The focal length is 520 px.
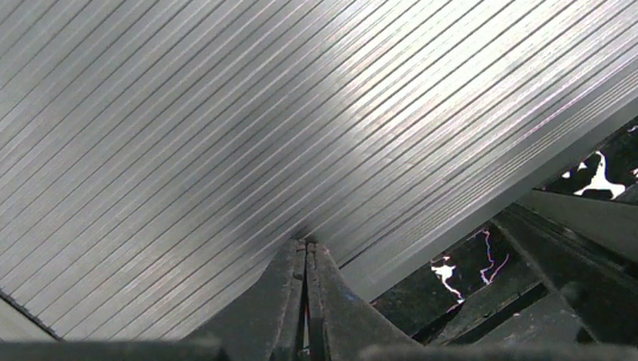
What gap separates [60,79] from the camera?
0.168 metres

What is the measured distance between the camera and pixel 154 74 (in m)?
0.171

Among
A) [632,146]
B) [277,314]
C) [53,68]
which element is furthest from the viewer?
[632,146]

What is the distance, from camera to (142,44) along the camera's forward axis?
16.8cm

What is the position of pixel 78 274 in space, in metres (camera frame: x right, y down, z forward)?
(-0.090, 0.035, 0.189)

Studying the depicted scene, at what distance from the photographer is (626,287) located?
5.98 inches

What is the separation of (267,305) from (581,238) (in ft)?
0.415

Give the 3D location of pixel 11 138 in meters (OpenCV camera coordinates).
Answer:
(-0.103, -0.014, 0.171)

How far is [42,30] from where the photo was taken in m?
0.164

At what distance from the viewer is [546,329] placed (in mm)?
297

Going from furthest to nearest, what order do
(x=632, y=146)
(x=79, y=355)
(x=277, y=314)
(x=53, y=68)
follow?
(x=632, y=146) → (x=53, y=68) → (x=277, y=314) → (x=79, y=355)

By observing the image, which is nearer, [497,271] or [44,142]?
[44,142]

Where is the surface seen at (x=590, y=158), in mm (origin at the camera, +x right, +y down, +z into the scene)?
(134, -11, 255)

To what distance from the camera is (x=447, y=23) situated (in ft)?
0.552

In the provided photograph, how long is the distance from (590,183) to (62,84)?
0.241 meters

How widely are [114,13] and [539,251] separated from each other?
0.165 m

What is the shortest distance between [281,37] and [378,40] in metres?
0.032

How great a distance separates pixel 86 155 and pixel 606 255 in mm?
175

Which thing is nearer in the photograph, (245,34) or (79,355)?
(79,355)

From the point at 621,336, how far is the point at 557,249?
0.037 m

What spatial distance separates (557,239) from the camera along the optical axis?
0.589 feet

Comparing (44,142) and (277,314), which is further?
(44,142)

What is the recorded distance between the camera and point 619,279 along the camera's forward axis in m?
0.156
